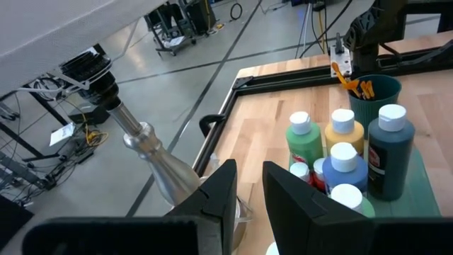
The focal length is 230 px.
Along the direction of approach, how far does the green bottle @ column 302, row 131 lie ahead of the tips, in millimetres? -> 206 millimetres
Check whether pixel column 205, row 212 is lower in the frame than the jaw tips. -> yes
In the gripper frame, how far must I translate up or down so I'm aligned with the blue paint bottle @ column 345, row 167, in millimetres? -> down by 71 millimetres
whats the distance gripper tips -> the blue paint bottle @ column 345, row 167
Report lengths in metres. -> 0.190 metres
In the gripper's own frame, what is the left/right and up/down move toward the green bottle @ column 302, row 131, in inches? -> right by 3.7 inches, down by 2.2 inches
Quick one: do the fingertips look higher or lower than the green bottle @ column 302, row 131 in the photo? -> lower
